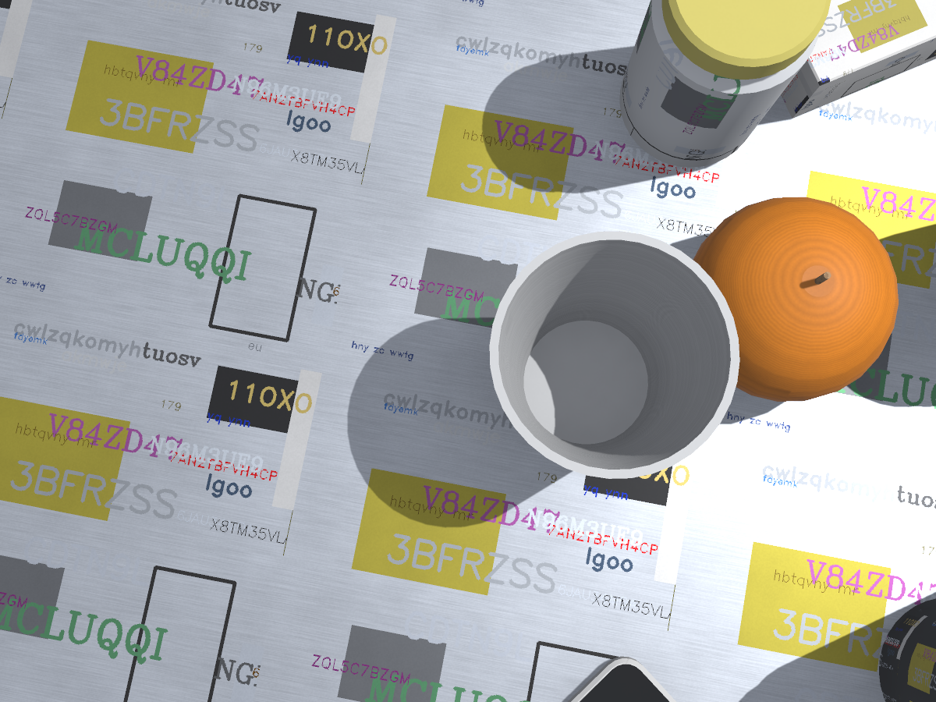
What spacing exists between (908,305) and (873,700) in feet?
0.541

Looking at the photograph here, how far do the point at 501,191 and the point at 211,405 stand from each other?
0.508 ft

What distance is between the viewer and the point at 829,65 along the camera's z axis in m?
0.427

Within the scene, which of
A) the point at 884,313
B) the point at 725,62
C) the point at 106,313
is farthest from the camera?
the point at 106,313

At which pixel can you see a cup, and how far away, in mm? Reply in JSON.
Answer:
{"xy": [614, 355], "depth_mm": 448}

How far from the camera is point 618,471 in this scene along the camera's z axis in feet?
1.143

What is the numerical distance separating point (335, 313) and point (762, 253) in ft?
0.587

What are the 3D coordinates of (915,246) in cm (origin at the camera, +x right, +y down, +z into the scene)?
(19.3, -4.5, 45.7)

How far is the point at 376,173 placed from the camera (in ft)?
1.521

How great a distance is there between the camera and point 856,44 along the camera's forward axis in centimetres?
42.8

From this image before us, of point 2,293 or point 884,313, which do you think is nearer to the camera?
point 884,313

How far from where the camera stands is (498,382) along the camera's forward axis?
0.353 metres

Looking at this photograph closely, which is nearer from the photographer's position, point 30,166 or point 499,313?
point 499,313

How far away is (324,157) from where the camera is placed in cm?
46.5

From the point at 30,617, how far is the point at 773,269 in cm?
32.8

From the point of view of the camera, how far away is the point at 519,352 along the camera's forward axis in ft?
1.371

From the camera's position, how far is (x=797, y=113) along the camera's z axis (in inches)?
18.06

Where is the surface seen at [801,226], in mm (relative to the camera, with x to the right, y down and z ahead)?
(122, -46, 388)
